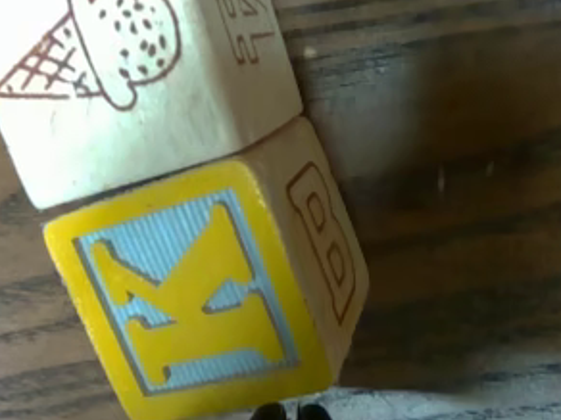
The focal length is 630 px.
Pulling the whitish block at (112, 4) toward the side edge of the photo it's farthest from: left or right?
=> right
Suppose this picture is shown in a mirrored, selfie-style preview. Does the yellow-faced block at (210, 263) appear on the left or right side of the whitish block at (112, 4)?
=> left
